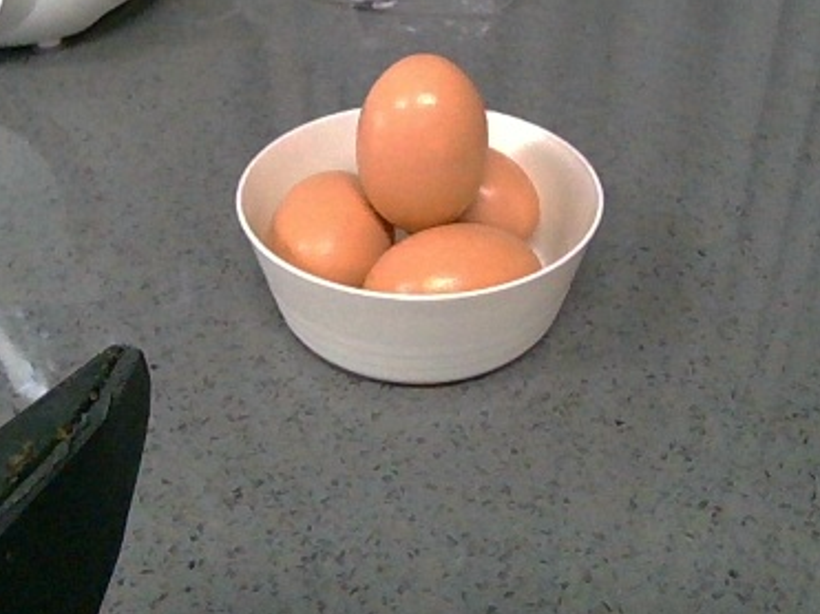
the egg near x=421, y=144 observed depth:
26.4 cm
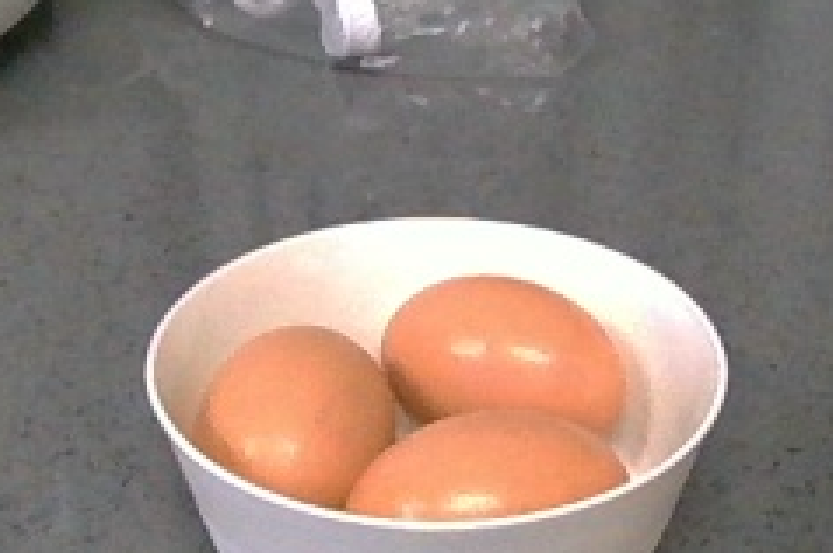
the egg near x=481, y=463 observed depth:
25.6 cm
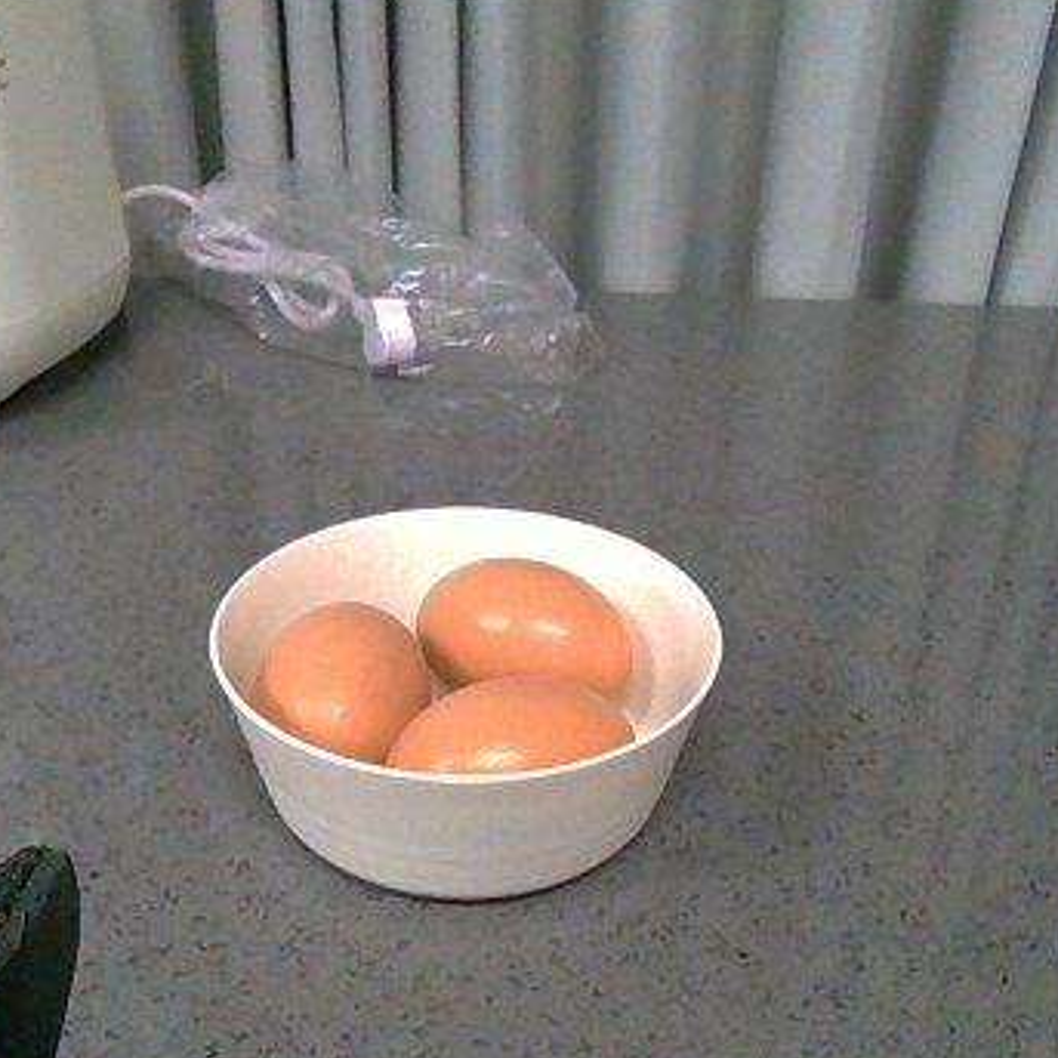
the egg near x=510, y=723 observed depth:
25.6 cm
